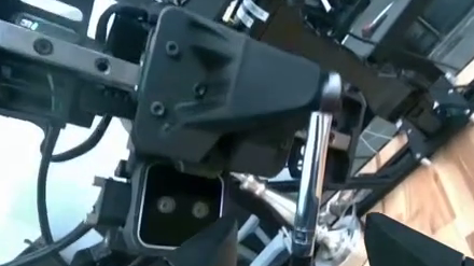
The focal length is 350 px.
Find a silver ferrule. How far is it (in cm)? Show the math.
Location: (308, 201)
Opposite edges: (301, 256), (321, 112)
Apparent span = sqrt((321 - 301)^2 + (256 - 112)^2) = 145 px
Actual span: about 4.4 cm
Distance from the camera = focal length * actual span / apparent span = 350 * 4.4 / 145 = 10.6 cm
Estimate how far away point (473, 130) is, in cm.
56.0
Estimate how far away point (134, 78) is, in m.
0.14
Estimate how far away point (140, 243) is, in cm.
16.4
